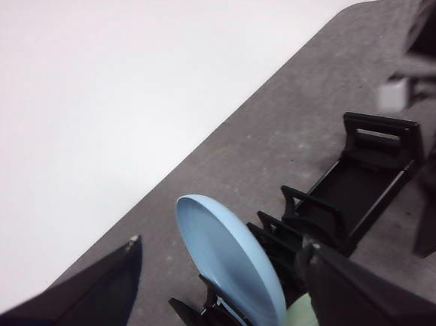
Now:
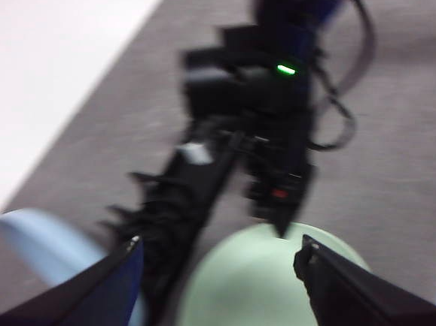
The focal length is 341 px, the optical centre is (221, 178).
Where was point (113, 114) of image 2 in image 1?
[260, 129]
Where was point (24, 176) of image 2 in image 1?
[172, 168]
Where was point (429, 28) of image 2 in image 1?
out of view
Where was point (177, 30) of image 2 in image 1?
[337, 60]
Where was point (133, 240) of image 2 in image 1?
on the gripper
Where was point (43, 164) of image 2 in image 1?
[189, 162]
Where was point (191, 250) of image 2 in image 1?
hidden
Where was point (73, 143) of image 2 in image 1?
[219, 148]
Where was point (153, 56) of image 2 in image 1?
[308, 82]
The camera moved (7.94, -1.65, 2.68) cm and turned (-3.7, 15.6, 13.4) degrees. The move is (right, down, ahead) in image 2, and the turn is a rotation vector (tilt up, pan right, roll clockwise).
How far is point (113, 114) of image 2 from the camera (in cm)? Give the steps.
Match in image 1: (260, 129)
Lens distortion: small
Without the rotation = (260, 129) rotated by (3.7, -15.6, -13.4) degrees = (152, 109)
Disparity in x = 152 - 113 = 39 px
Pixels from centre = 152 - 221 = -69 px
Depth = (focal length * move right - pixels from centre * move ahead) / disparity = (341 * 7.94 - (-69) * 2.68) / 39 = (2707.54 - (-184.92)) / 39 = 2892.46 / 39 = 74.2 cm
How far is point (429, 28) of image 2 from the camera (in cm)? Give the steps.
Match in image 1: out of view, so can't triangulate
Depth by eye: about 50.1 cm
